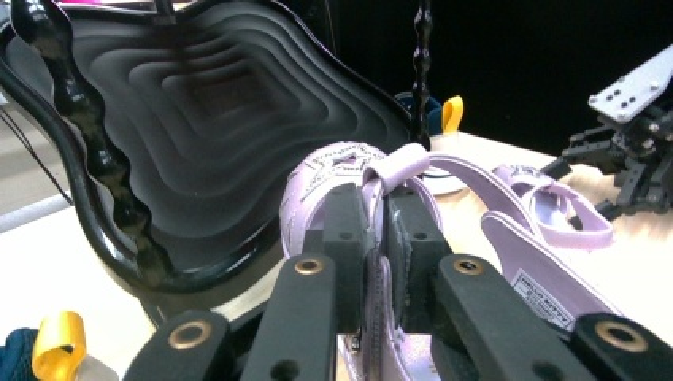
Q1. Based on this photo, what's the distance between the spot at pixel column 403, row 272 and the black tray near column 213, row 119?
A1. 24.3 cm

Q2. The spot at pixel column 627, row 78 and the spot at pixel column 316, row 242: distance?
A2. 40.4 cm

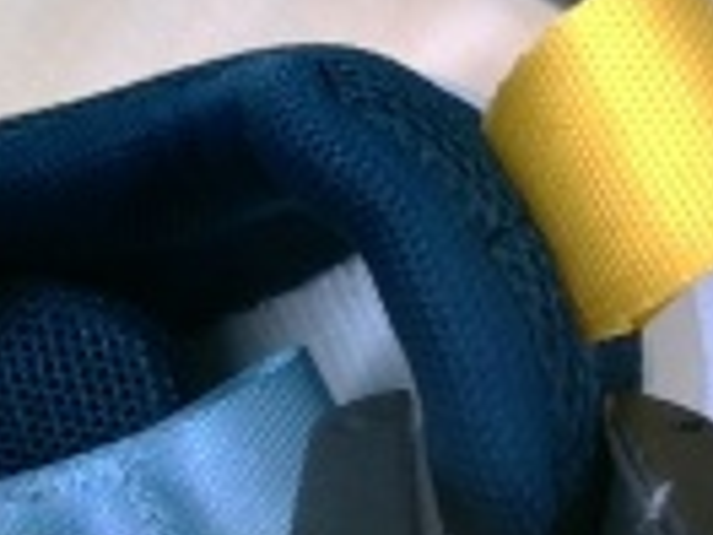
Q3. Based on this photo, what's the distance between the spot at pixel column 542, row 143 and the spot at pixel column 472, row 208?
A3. 1.3 cm

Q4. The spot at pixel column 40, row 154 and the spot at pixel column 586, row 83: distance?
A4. 5.7 cm

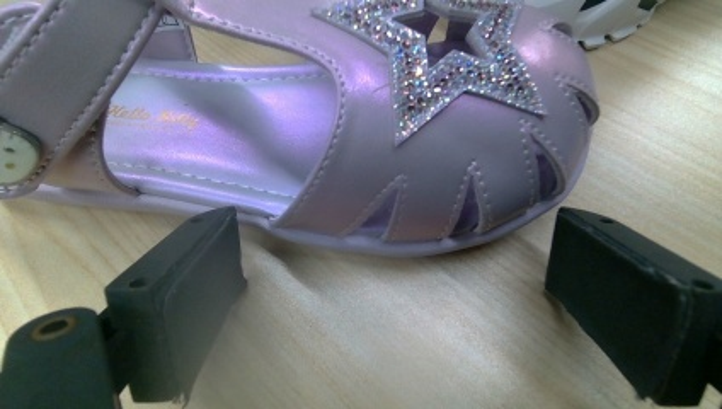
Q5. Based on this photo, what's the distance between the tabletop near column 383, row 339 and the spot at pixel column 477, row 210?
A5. 4.0 cm

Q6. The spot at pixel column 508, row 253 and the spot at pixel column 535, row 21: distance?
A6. 6.0 cm

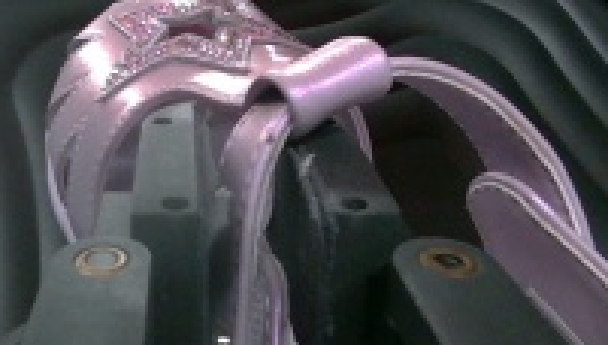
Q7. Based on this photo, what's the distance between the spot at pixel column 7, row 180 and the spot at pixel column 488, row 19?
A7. 18.4 cm

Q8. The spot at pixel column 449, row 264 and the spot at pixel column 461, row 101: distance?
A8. 5.5 cm

